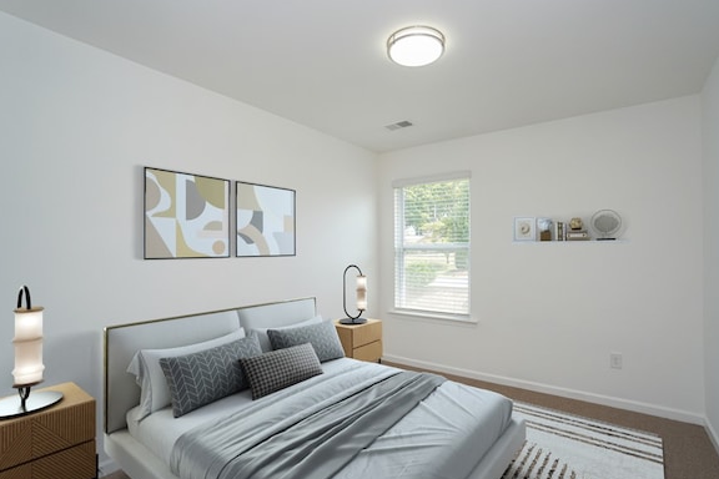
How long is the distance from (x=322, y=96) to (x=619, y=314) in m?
3.28

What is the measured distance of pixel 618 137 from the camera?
11.1 feet

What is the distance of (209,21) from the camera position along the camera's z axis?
219 centimetres

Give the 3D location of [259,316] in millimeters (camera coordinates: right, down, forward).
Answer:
(-839, 645, 3195)

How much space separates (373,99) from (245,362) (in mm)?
2305

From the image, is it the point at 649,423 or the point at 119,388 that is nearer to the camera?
the point at 119,388

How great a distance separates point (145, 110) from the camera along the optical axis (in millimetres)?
2720

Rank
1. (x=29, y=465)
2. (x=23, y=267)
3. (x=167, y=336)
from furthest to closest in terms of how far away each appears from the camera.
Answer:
(x=167, y=336)
(x=23, y=267)
(x=29, y=465)

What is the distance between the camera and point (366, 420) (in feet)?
6.51

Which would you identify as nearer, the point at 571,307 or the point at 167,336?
the point at 167,336

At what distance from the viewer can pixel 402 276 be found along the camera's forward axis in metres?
4.83

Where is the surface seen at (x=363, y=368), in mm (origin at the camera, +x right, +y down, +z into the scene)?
(37, 996, 2901)

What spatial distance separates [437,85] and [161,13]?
189cm

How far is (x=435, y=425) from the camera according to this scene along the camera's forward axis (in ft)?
6.48

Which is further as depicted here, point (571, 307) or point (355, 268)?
point (355, 268)

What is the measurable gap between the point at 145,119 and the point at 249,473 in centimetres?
239

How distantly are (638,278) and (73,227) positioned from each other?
172 inches

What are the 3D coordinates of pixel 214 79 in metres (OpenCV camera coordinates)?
(-1.09, -1.21, 2.90)

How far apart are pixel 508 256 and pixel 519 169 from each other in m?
0.92

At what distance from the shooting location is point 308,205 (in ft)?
13.0

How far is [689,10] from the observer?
6.55ft

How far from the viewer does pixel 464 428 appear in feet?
6.42

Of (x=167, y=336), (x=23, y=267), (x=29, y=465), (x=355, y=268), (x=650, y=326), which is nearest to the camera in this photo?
(x=29, y=465)
